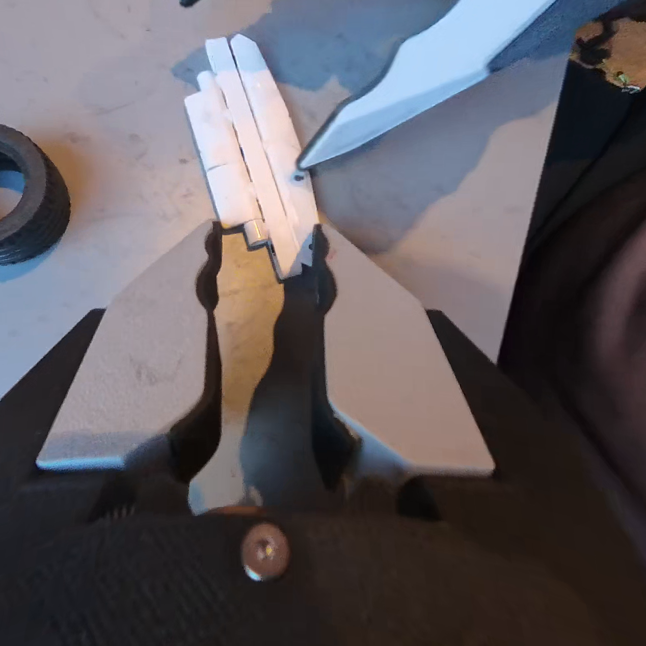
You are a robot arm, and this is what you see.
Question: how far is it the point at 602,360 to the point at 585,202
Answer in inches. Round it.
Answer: About 5 inches.

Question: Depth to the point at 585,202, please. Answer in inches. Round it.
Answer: About 12 inches.

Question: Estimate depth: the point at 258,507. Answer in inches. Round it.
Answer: About 6 inches.

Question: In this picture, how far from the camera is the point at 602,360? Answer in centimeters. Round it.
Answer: About 23 centimeters.

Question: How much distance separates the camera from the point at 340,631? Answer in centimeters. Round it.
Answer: About 5 centimeters.

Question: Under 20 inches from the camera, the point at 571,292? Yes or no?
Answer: Yes.

